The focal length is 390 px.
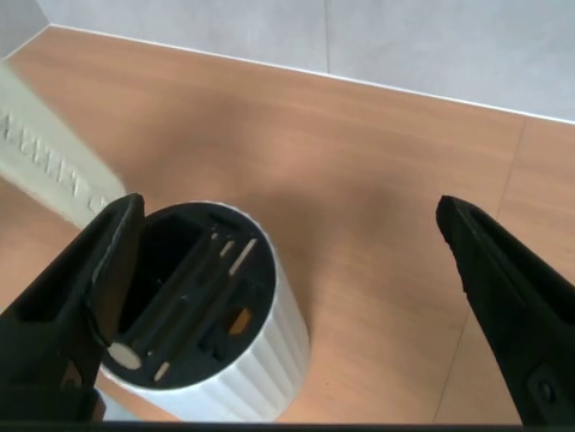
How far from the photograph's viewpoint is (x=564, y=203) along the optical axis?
1.793ft

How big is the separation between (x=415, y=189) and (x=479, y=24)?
23.5 cm

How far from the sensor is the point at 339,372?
0.440m

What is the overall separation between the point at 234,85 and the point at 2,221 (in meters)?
0.489

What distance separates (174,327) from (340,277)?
10.92 inches

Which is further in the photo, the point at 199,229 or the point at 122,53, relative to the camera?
the point at 122,53

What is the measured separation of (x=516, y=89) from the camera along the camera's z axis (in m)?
0.587

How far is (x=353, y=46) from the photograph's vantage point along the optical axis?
0.648 m

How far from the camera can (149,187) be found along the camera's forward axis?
0.641 m

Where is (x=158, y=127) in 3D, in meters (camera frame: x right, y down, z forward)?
(-0.250, -0.171, 0.741)

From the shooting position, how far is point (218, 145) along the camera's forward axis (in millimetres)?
687

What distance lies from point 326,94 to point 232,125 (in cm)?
17.9

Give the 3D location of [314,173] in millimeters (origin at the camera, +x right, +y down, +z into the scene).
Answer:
(41, -68, 622)

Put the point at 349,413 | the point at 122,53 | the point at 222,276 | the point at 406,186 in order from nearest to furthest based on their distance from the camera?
the point at 222,276 → the point at 349,413 → the point at 406,186 → the point at 122,53

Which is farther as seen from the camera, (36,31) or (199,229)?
(36,31)

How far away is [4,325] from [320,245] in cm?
48.1

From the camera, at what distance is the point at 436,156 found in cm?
60.5

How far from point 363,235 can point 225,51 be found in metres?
0.488

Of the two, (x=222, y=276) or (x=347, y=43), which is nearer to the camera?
(x=222, y=276)

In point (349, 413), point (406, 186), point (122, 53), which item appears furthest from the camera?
point (122, 53)

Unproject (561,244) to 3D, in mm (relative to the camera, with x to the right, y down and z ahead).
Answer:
(343, 35, 511)

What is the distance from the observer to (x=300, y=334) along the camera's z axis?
0.380 meters

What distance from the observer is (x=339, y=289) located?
49.9cm
